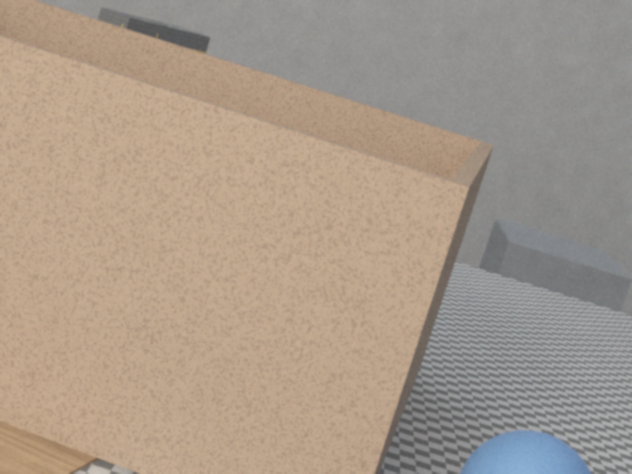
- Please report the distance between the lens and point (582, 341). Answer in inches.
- 42 inches.
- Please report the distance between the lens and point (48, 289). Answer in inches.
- 20 inches.
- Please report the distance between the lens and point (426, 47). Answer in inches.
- 173 inches.
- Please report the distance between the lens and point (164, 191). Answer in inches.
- 19 inches.
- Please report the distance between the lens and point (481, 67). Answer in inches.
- 176 inches.
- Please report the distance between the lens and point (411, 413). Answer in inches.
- 28 inches.
